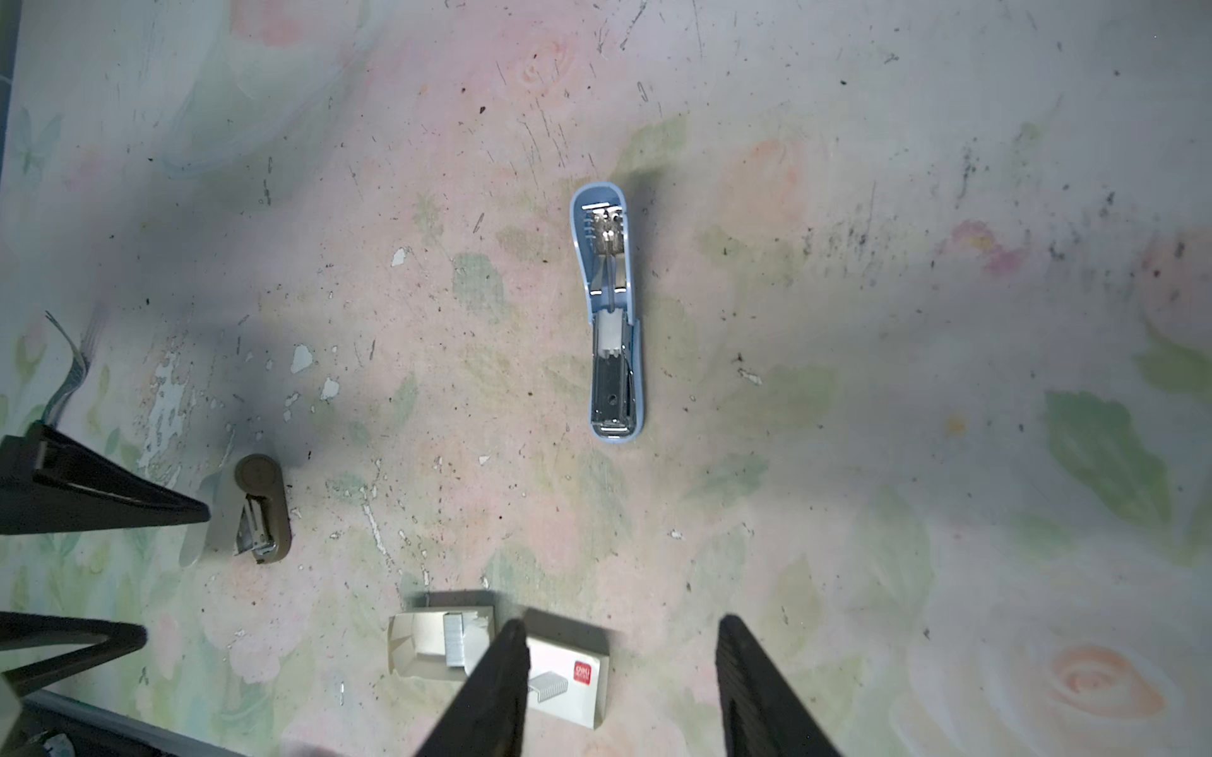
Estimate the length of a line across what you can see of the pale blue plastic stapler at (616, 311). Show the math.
True size ≈ 2.4 cm
Edges: (588, 314), (636, 310)
Apparent size = √((636 - 588)² + (314 - 310)²) = 48 px
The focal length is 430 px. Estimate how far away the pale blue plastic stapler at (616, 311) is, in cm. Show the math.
Distance = focal length × true size / apparent size = 430 × 2.4 / 48 = 21.5 cm
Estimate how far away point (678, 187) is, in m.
0.219
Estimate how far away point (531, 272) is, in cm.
24.3
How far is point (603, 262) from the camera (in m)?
0.209
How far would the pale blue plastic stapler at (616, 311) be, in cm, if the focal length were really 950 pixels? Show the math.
Distance = focal length × true size / apparent size = 950 × 2.4 / 48 = 47.5 cm
